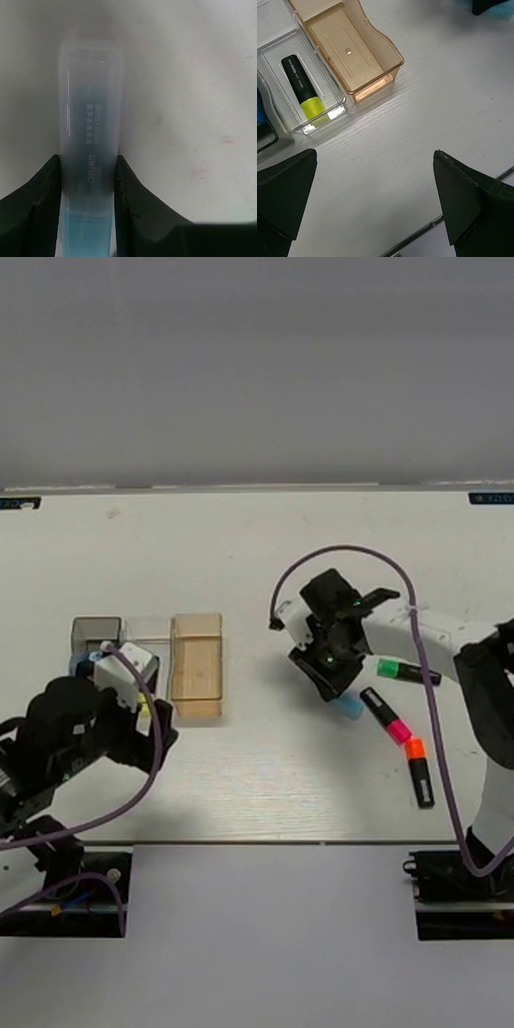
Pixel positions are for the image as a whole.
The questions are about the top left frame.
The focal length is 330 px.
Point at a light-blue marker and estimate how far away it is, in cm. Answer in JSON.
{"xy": [90, 100], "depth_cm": 12.2}
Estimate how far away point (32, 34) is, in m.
0.119
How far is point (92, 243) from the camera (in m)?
0.155
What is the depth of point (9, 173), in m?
0.155
